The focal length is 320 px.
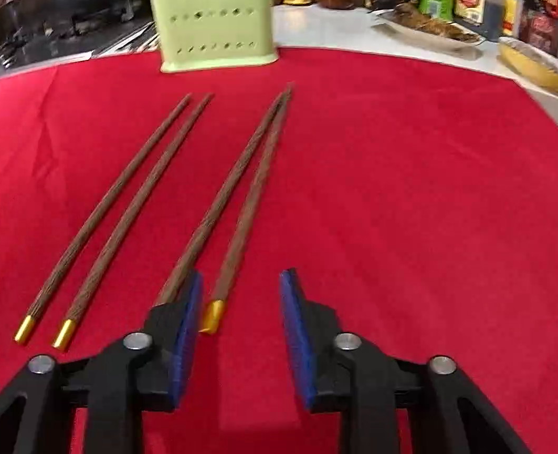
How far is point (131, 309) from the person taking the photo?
0.143 meters

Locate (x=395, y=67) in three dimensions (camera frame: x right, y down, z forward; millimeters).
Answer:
(151, -193, 350)

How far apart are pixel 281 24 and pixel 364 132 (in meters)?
0.392

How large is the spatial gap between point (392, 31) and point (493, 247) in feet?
1.669

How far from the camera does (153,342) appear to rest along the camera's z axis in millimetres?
78

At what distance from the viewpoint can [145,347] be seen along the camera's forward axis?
7.5cm

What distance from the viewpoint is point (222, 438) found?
10.7 cm

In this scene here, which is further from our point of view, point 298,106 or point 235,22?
point 235,22

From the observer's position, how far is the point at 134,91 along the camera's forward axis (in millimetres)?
309

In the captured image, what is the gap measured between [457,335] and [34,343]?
21.1 centimetres

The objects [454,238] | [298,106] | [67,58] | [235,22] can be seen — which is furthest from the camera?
[67,58]

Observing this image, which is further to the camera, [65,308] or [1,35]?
[1,35]

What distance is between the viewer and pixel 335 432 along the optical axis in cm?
11.0

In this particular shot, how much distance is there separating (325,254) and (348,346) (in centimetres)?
9.0

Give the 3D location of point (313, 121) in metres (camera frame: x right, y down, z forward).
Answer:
(0.030, -0.086, 0.258)

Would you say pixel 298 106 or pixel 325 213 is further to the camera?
pixel 298 106

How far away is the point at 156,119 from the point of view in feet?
0.865

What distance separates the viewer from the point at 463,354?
0.129 meters

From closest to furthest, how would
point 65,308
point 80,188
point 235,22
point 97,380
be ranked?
point 97,380
point 65,308
point 80,188
point 235,22

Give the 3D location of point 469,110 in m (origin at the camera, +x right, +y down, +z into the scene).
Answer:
(0.206, -0.116, 0.286)

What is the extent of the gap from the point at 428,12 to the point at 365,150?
2.208 ft

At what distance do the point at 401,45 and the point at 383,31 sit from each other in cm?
9.9

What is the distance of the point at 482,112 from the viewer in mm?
286
